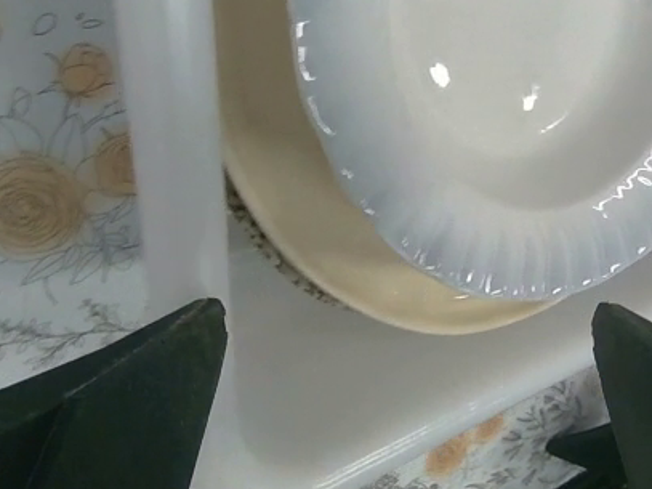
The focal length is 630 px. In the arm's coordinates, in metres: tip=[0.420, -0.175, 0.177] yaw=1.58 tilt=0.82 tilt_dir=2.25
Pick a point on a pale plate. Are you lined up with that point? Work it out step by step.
Pale plate: pixel (527, 24)
Where the gripper would land if lowered vertically: (289, 241)
Offset right in the picture ≈ 0.098 m
Offset up in the picture ≈ 0.057 m
Picture right, in the arm's axes = (cos(yaw), sin(yaw)) = (cos(1.58), sin(1.58)) = (-0.009, 1.000)
Picture up, in the arm's axes = (-sin(yaw), cos(yaw)) = (-1.000, -0.009)
Move = offset right × picture right + offset up × picture up = 0.098 × (-0.009, 1.000) + 0.057 × (-1.000, -0.009) = (-0.058, 0.097) m
New position = tip + move = (0.420, -0.175) + (-0.058, 0.097) = (0.362, -0.078) m
Length of the move = √((-0.058)² + 0.097²) = 0.113 m
Lined up (within 0.02 m)? 0.113 ≥ 0.02, so no
